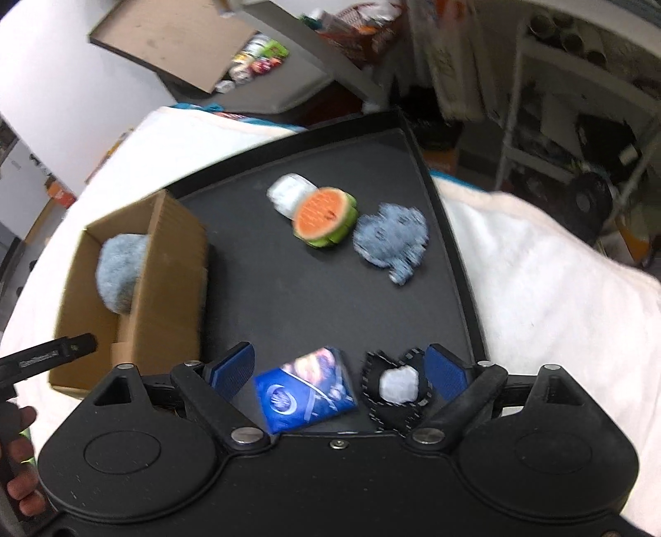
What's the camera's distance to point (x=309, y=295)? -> around 25.9 cm
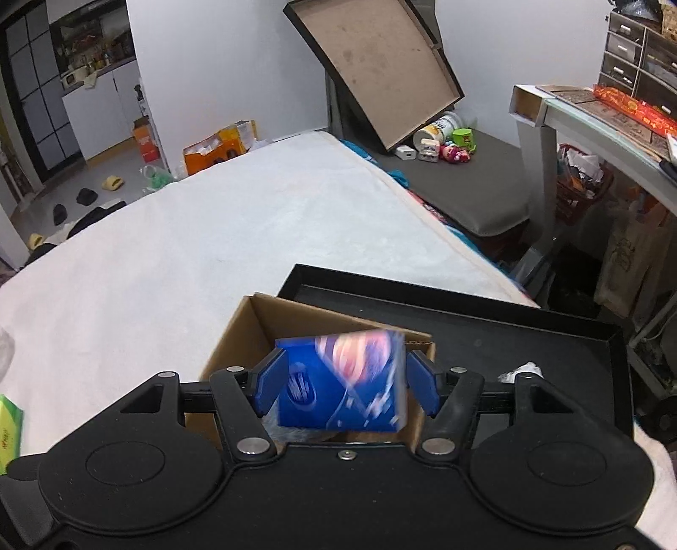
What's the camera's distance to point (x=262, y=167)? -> around 54.9 cm
